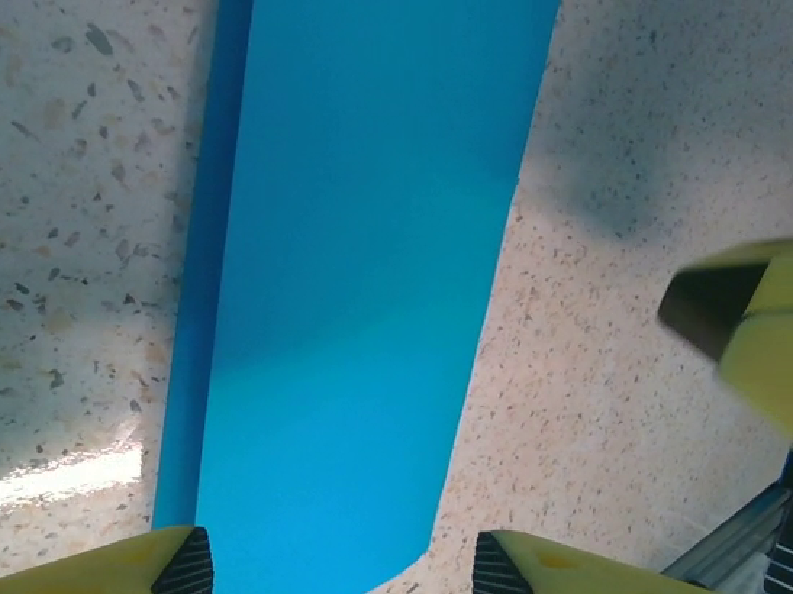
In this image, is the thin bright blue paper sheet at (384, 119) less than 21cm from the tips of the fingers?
Yes
